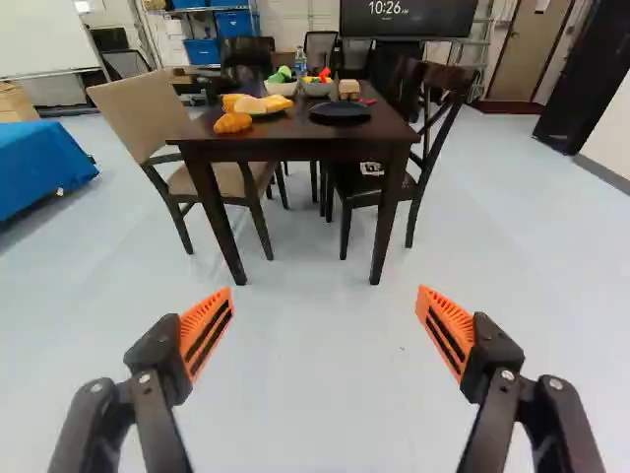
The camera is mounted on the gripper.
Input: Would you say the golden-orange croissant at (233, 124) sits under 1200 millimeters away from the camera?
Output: yes
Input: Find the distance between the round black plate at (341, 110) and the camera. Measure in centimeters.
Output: Around 90.8 centimeters.
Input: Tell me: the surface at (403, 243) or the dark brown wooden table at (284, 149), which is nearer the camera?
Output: The dark brown wooden table at (284, 149) is closer to the camera.
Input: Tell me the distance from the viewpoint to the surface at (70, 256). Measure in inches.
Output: Approximately 54.0 inches.
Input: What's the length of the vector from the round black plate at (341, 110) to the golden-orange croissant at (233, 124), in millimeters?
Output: roughly 417 millimeters
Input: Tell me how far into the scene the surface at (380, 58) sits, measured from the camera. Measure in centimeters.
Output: Roughly 311.1 centimeters.
